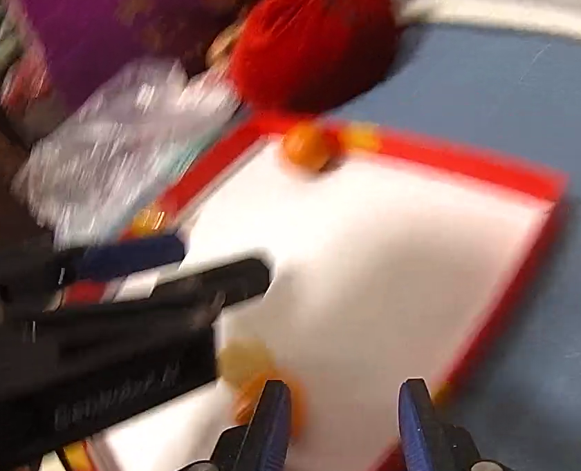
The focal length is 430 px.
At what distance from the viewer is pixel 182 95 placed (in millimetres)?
418

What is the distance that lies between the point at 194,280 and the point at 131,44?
475mm

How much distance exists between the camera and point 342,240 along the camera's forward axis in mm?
243

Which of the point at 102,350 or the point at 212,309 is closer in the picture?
the point at 102,350

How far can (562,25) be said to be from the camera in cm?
27.5

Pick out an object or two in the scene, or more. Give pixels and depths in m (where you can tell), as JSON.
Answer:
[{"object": "dropped orange", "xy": [294, 409]}, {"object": "red-rimmed white tray", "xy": [503, 170], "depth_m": 0.201}]

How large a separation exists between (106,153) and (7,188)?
0.141 m

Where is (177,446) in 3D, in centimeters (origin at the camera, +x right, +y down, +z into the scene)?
(-6.1, 10.6, 19.4)

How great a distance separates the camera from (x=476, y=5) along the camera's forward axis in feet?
1.170

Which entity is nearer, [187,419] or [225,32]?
[187,419]

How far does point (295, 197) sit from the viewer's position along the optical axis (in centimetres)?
29.4

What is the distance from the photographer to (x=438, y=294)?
0.188m

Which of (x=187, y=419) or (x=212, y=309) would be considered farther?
(x=187, y=419)

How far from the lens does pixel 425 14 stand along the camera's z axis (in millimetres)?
390

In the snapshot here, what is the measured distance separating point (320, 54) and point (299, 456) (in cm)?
29.2

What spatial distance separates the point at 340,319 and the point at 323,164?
0.129 metres

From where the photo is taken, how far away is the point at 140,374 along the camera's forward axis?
85 mm

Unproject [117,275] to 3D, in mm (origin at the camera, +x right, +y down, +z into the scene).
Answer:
(-75, 15, 172)
